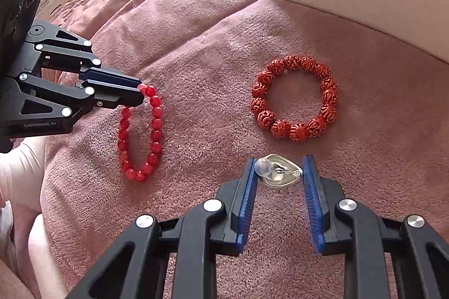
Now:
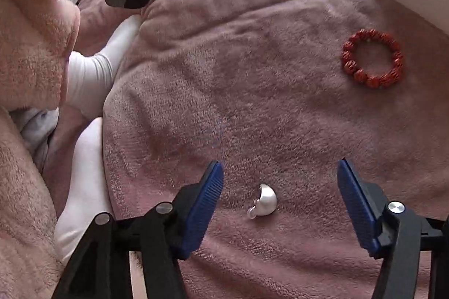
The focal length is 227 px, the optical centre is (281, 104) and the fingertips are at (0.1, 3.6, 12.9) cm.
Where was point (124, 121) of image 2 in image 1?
[57, 220]
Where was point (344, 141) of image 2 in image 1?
[275, 222]
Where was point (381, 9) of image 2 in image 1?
[297, 24]
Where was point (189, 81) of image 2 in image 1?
[98, 171]
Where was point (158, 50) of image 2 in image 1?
[67, 134]
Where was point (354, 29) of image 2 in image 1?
[265, 61]
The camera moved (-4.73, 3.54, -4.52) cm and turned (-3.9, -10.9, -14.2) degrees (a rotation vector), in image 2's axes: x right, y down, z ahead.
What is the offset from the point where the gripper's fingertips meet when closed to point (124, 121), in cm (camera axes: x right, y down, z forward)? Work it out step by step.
Match in image 1: (57, 220)
Lens distortion: too large to triangulate
Estimated depth ≈ 21.7 cm
Right of the camera ≈ -18.2 cm
Down from the camera ≈ 1.9 cm
From the fingertips = (right, down, depth) - fingertips = (-18.2, 1.9, 21.7) - (0.1, 3.6, 12.9) = (-18.3, -1.7, 8.8) cm
If I closed now, would that point be between the fingertips? no
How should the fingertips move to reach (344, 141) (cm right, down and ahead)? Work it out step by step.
Match in image 1: (275, 222)
Lens distortion: too large to triangulate
Estimated depth ≈ 18.0 cm
Right of the camera ≈ 5.2 cm
Down from the camera ≈ 3.0 cm
From the fingertips = (right, down, depth) - fingertips = (5.2, 3.0, 18.0) - (0.1, 3.6, 12.9) = (5.1, -0.6, 5.1) cm
If I closed now, would that point be between the fingertips? no
